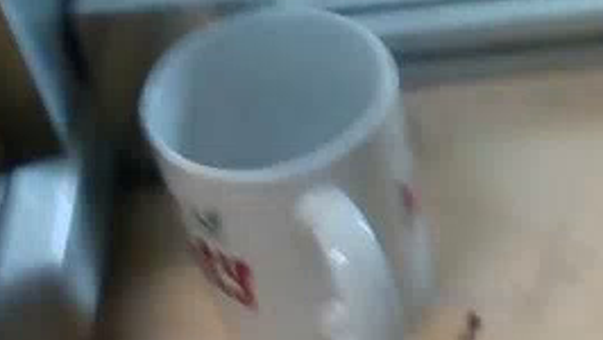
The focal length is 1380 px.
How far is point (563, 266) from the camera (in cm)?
50.1
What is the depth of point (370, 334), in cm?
41.7
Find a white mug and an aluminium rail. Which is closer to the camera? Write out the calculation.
White mug: pixel (286, 187), depth ~ 41.6 cm
Aluminium rail: pixel (599, 3), depth ~ 55.7 cm
Compare the depths: 41.6 < 55.7
Closer to the camera: white mug
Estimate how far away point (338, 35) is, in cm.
46.6
